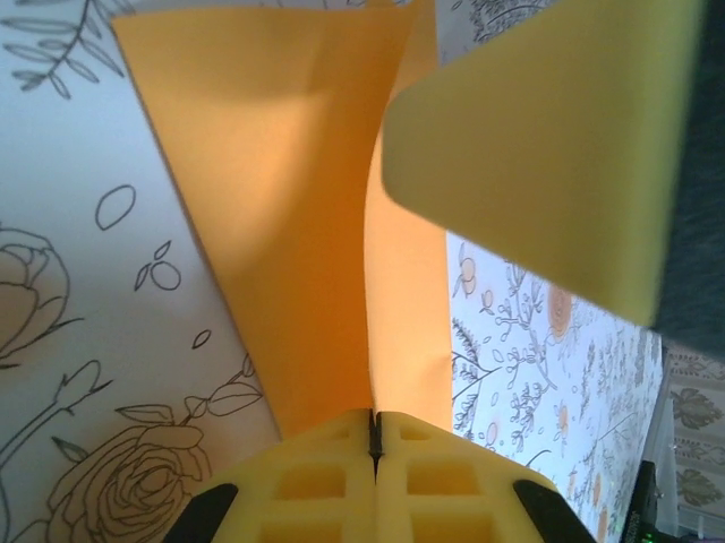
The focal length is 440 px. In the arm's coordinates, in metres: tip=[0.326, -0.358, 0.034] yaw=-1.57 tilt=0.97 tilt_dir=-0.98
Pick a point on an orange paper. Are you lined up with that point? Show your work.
Orange paper: pixel (265, 101)
Where the gripper would land if lowered straight down: (330, 421)
Gap right in the picture: about -0.020 m
Gap up in the picture: about 0.069 m
Picture right, in the arm's axes = (cos(yaw), sin(yaw)) = (cos(-1.57), sin(-1.57)) = (0.001, -1.000)
Picture up, in the arm's axes = (-sin(yaw), cos(yaw)) = (1.000, 0.001)
Move = gap right * picture right + gap up * picture up = -0.020 * (0.001, -1.000) + 0.069 * (1.000, 0.001) = (0.069, 0.020) m
New position = tip + move = (0.326, -0.358) + (0.069, 0.020) = (0.395, -0.338) m
Distance to move = sqrt(0.069^2 + 0.020^2) = 0.072 m
Lined up (within 0.02 m)? 0.072 >= 0.02, so no
